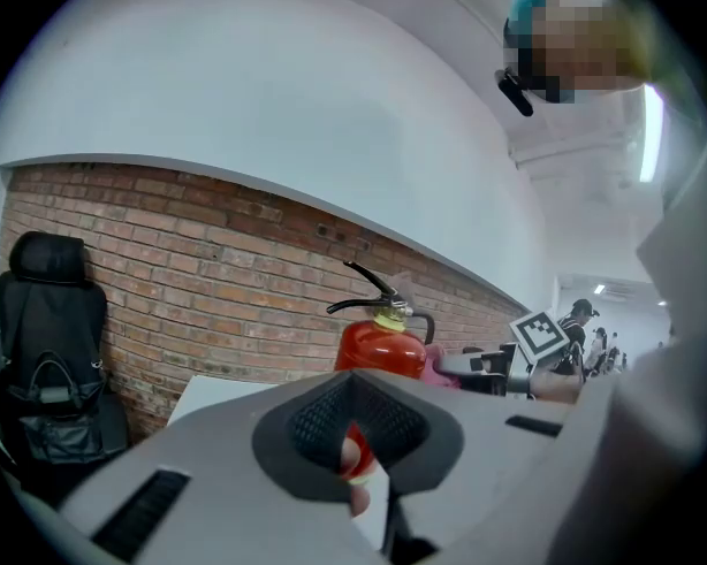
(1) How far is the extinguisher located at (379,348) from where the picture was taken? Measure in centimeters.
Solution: Approximately 21.1 centimeters.
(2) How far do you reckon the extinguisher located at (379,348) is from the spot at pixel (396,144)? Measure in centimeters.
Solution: Approximately 74.2 centimeters.
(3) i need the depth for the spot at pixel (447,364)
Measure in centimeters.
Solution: Approximately 23.5 centimeters.
